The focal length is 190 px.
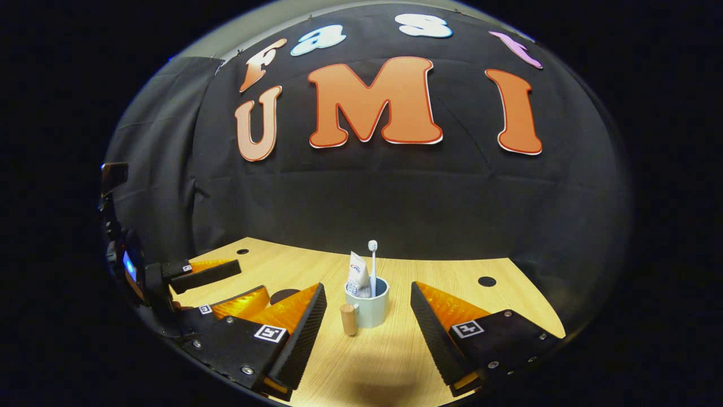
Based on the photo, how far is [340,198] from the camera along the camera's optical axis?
20.75 inches

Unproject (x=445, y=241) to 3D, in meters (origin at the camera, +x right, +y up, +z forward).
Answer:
(0.242, -0.109, 0.482)

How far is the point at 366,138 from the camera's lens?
43.4cm

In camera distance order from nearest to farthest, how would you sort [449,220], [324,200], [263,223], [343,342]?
[343,342] → [449,220] → [324,200] → [263,223]

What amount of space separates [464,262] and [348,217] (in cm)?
39.5

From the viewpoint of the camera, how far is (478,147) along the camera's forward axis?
0.36 meters

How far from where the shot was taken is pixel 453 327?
64mm

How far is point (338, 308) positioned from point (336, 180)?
37.6 centimetres

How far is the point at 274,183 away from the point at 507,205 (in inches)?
29.19

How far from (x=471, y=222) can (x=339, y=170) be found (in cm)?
40.3

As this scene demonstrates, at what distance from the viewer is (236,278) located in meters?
0.40

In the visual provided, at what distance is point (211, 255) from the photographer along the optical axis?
0.52 meters

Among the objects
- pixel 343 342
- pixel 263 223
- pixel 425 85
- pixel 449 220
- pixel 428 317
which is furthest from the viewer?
pixel 263 223

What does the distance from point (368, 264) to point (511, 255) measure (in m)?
0.48

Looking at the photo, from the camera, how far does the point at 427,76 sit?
0.32 metres

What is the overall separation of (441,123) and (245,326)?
0.50 meters

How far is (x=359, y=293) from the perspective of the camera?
26.4 centimetres

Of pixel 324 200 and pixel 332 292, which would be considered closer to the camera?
pixel 332 292

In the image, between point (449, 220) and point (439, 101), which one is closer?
point (439, 101)

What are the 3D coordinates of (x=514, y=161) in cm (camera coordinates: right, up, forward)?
(39.8, 14.1, 33.6)

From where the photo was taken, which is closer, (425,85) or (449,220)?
(425,85)

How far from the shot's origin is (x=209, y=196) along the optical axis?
0.57 metres

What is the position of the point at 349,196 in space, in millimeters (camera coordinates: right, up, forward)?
(-37, 38, 515)
